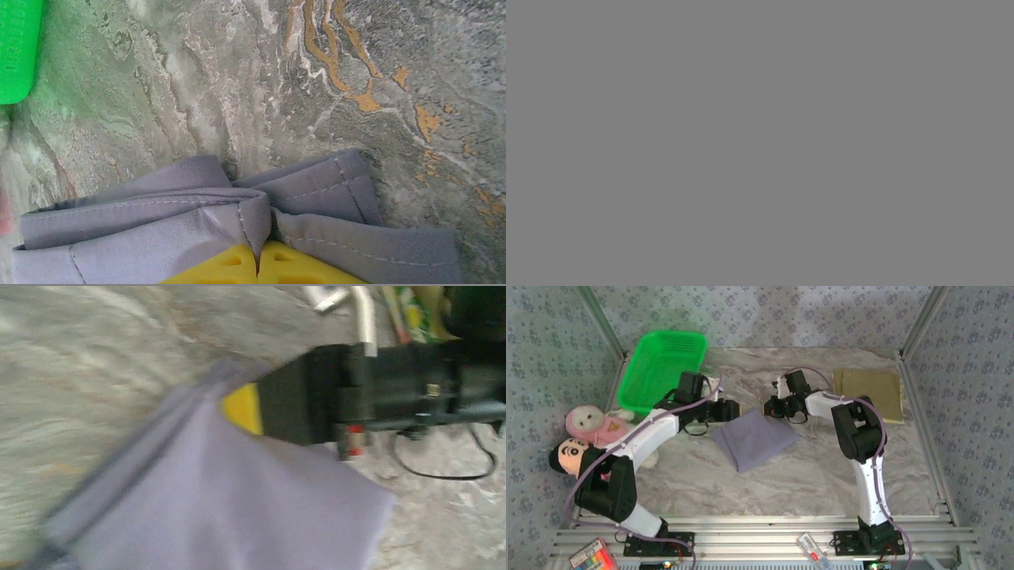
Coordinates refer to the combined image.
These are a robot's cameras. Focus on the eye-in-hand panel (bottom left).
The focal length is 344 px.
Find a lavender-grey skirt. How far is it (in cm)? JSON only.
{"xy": [262, 528], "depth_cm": 24.6}
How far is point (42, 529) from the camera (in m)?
0.185
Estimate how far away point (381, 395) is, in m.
0.214
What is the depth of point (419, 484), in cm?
39.4
